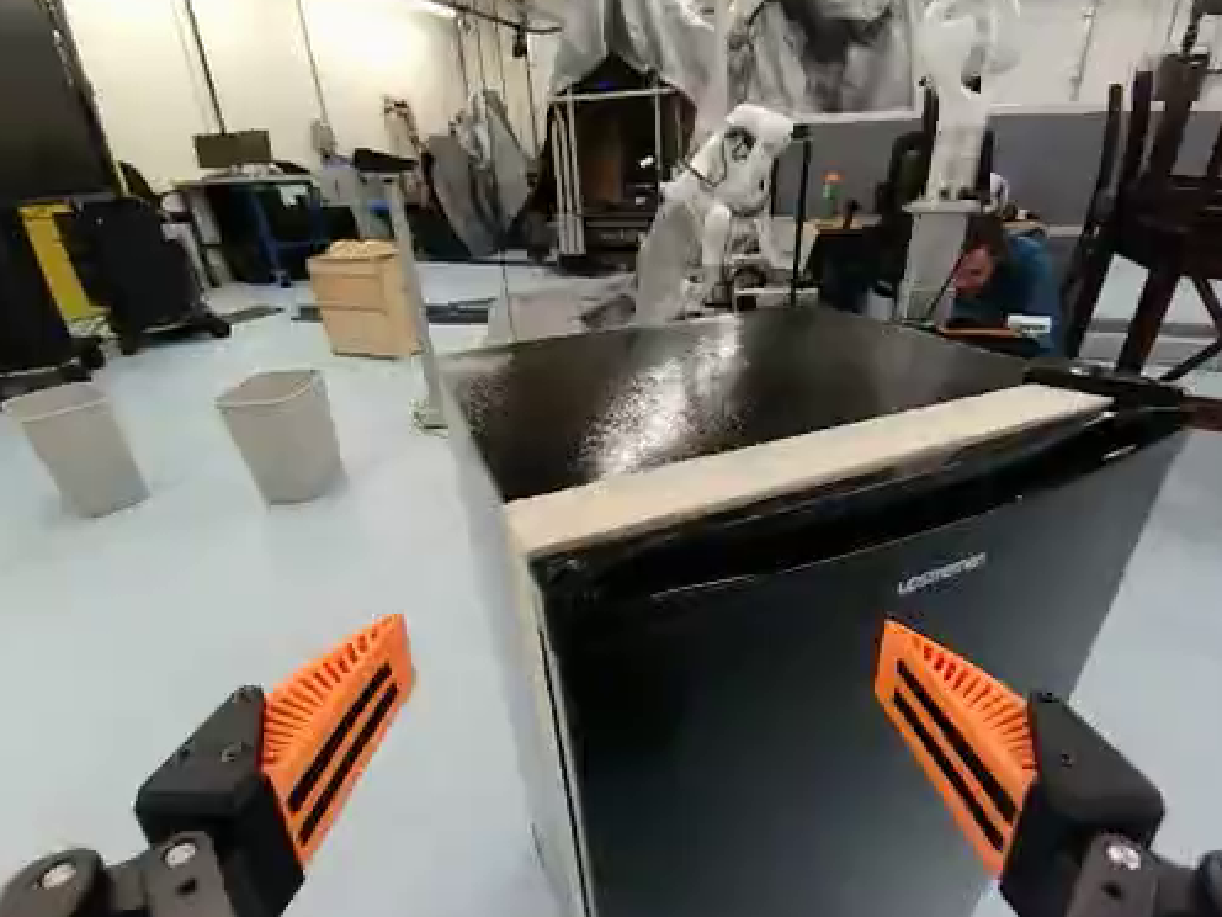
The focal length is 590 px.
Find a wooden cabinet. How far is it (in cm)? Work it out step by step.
Pixel: (363, 299)
Edge pixels: (349, 241), (372, 357)
Span in pixels = √((372 - 349)² + (357 - 241)²) = 118 px
Actual span ≈ 63.0 cm
Depth = focal length · actual span / span in pixels = 590 · 63.0 / 118 = 315.0 cm
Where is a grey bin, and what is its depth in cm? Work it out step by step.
Pixel: (82, 447)
Edge pixels: (48, 387), (110, 510)
Span in pixels = √((110 - 48)² + (510 - 387)²) = 138 px
Actual span ≈ 44.3 cm
Depth = focal length · actual span / span in pixels = 590 · 44.3 / 138 = 189.4 cm
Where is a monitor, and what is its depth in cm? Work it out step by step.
Pixel: (230, 146)
Edge pixels: (196, 152), (270, 146)
Span in pixels = √((270 - 196)² + (152 - 146)²) = 74 px
Actual span ≈ 65.4 cm
Depth = focal length · actual span / span in pixels = 590 · 65.4 / 74 = 521.4 cm
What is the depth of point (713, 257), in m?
2.477
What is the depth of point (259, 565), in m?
1.666
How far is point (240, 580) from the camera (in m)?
1.606
